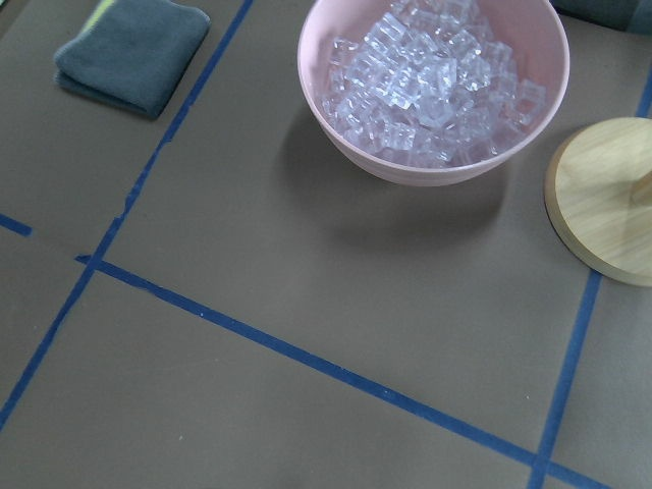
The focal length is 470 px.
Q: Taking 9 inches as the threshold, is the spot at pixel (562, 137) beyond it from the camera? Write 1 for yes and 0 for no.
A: 1
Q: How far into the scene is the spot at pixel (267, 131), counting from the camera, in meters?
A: 0.448
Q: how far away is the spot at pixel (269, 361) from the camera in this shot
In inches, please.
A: 15.1
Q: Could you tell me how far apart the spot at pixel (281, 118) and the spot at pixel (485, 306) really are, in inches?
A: 9.9
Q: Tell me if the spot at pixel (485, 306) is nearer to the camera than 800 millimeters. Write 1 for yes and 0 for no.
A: 1
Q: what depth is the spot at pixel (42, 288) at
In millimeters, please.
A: 415
